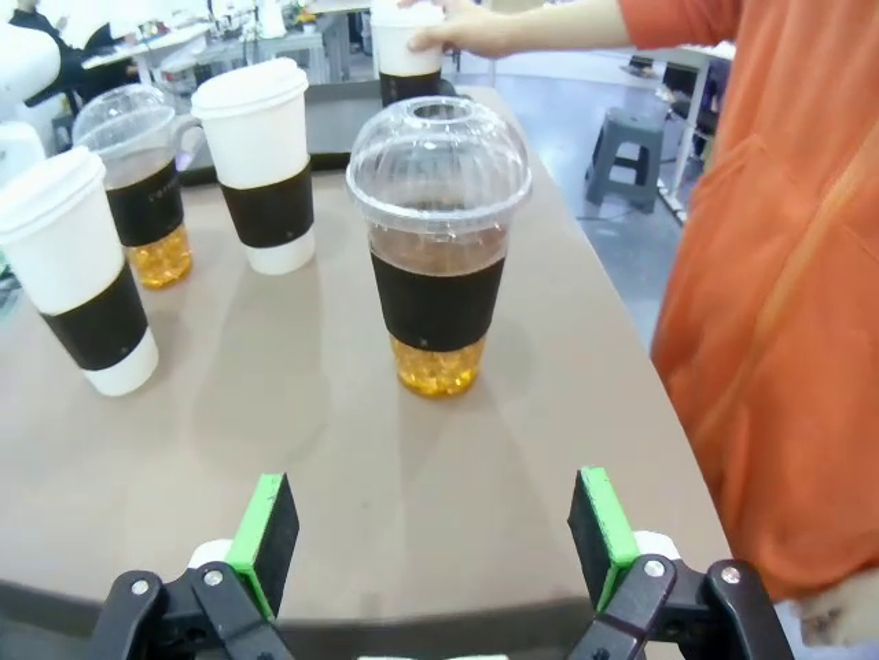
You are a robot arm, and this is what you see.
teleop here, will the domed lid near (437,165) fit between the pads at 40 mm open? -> no
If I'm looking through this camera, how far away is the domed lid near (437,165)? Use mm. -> 202 mm
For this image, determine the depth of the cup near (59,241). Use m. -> 0.219 m
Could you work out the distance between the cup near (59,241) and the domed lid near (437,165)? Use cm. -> 21.5 cm
